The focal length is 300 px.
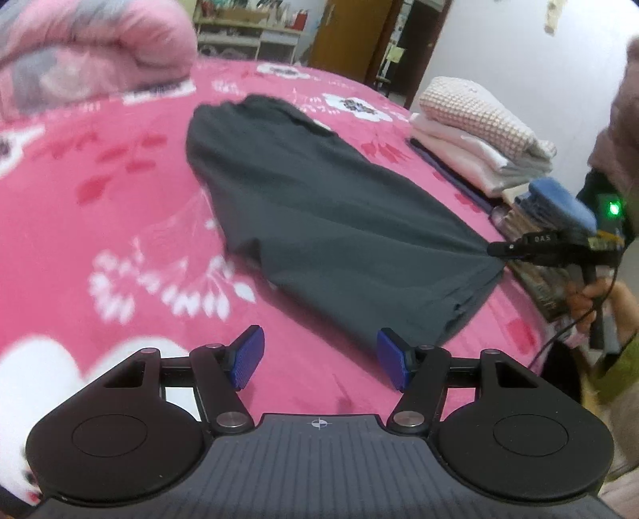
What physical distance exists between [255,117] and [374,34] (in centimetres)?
222.3

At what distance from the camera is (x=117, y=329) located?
0.566ft

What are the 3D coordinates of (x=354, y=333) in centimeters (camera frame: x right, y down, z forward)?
(2.6, 5.5, 21.7)

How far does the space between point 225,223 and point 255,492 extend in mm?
263

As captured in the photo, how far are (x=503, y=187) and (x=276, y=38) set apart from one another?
6.217ft

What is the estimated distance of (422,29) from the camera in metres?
1.840

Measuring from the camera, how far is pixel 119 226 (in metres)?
0.241

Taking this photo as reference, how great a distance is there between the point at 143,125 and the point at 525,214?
66.7cm

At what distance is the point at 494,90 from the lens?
1.248 m

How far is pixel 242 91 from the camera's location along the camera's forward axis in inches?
25.10

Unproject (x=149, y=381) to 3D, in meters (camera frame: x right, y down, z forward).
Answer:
(-0.048, 0.034, 0.069)

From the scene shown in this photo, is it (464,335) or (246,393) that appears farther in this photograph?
(464,335)

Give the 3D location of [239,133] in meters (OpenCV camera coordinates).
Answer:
(-0.119, -0.186, 0.394)

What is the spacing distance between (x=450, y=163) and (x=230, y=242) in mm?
504

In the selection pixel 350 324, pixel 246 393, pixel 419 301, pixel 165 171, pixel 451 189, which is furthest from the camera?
pixel 451 189

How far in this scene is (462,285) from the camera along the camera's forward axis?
0.982ft

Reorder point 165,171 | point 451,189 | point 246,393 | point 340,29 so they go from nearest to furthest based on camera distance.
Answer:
point 246,393
point 165,171
point 451,189
point 340,29

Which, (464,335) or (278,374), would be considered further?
(464,335)

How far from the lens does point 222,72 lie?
76.4 cm

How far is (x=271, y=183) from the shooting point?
12.94 inches

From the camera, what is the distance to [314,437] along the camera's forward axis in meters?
0.054

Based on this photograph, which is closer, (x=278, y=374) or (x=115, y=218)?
(x=278, y=374)

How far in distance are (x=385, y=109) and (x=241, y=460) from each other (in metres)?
1.026
